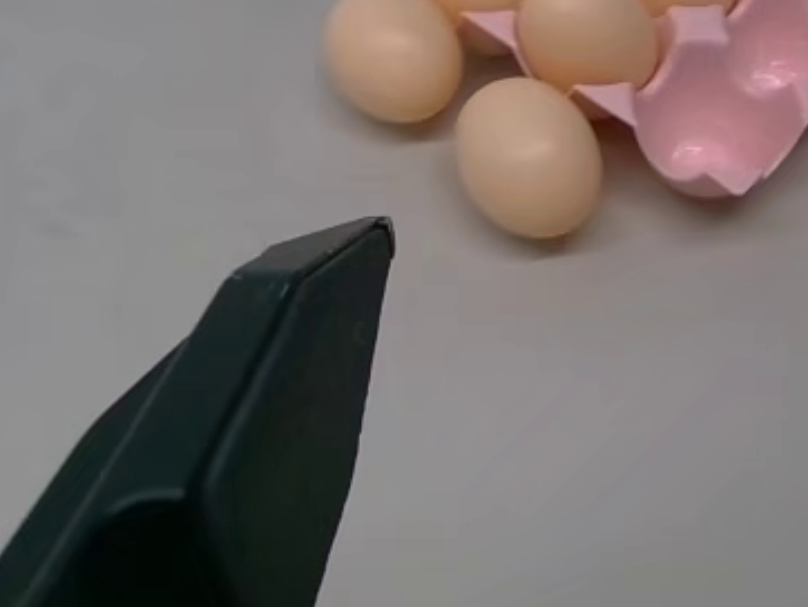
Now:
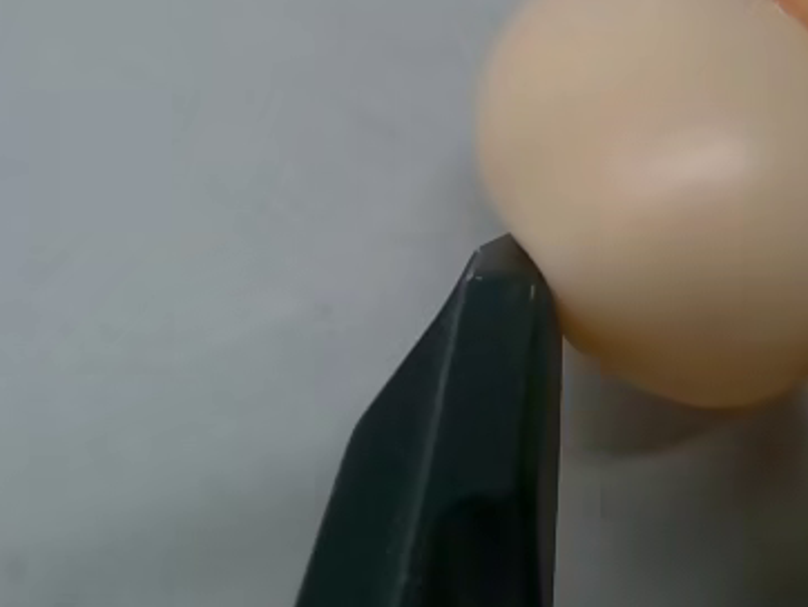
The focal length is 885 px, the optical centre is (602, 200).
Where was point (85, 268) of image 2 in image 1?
[133, 53]
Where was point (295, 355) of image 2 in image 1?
[214, 89]
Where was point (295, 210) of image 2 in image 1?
[225, 46]
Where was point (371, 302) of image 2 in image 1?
[249, 76]
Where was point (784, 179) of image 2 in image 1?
[384, 18]
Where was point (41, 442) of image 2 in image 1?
[106, 103]
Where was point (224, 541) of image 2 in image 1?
[173, 138]
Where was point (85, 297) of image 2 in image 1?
[131, 62]
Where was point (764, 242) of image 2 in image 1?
[372, 33]
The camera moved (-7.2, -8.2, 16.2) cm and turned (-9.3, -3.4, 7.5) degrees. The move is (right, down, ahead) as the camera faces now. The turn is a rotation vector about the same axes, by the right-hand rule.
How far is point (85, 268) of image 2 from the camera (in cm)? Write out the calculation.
Same point in image 1: (133, 53)
Lens distortion: small
Without the rotation = (133, 53) rotated by (9.3, 3.4, -7.5) degrees = (159, -32)
Parallax in y = -32 − 268 = -300 px
Pixels from centre = -32 − 200 = -232 px
Depth = (focal length × move down − pixels from centre × move ahead) / parallax = (885 × (-8.2) − (-232) × 16.2) / (-300) = (-7257 − (-3758.4)) / (-300) = -3498.6 / (-300) = 11.7 cm
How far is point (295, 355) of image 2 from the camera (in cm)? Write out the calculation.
Same point in image 1: (214, 89)
Lens distortion: small
Without the rotation = (214, 89) rotated by (9.3, 3.4, -7.5) degrees = (244, -7)
Parallax in y = -7 − 355 = -362 px
Pixels from centre = -7 − 200 = -207 px
Depth = (focal length × move down − pixels from centre × move ahead) / parallax = (885 × (-8.2) − (-207) × 16.2) / (-362) = (-7257 − (-3353.4)) / (-362) = -3903.6 / (-362) = 10.8 cm
